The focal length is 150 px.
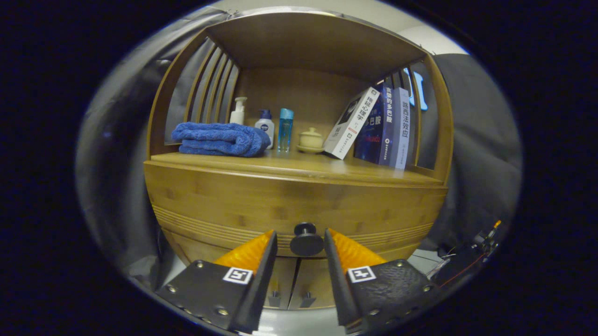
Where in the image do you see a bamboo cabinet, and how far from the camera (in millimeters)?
(299,195), 173 millimeters

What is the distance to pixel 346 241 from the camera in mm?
115

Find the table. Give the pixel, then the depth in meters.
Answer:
[303,168], 0.182 meters

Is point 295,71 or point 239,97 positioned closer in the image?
point 239,97

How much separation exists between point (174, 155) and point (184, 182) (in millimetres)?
85

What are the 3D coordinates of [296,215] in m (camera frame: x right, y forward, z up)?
(-0.006, 0.178, -0.057)

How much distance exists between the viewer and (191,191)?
6.40 inches

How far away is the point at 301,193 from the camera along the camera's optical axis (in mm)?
172

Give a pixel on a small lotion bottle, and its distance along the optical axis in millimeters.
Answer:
[265, 125], 432 millimeters

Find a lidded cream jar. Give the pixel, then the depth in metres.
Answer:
[310,139], 0.412 metres

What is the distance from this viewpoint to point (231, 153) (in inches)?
9.09

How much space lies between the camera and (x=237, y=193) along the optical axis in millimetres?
167

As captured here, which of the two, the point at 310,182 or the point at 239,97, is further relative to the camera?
the point at 239,97

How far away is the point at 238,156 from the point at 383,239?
28.7 cm

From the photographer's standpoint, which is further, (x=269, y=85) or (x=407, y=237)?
(x=269, y=85)

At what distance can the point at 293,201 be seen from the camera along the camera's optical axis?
174mm

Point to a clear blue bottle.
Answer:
[285,129]

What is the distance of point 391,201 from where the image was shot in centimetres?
18.7

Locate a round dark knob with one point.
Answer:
[306, 240]

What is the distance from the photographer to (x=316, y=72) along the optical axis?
456 millimetres

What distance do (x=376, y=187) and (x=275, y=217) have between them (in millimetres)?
132

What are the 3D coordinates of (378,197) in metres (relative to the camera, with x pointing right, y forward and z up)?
(0.102, 0.183, -0.036)

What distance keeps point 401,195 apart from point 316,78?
1.757 ft
